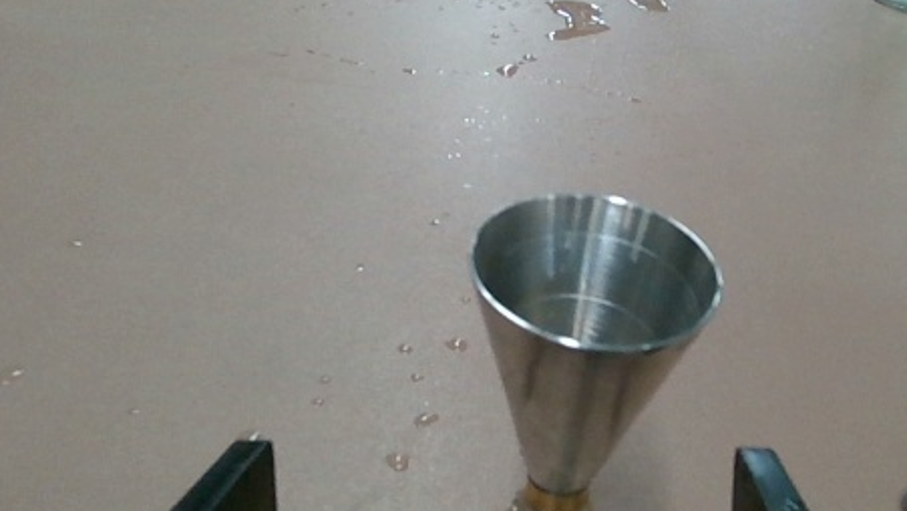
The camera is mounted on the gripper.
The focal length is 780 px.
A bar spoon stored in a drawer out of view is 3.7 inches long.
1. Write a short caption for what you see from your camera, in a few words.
Metal jigger on a wet tabletop
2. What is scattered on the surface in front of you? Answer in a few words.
Drops of water or clear liquid
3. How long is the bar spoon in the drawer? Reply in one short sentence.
The bar spoon is 3.7 inches long.
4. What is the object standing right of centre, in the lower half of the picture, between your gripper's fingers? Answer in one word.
Jigger
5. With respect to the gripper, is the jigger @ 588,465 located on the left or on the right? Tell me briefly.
Right, judging by the image.
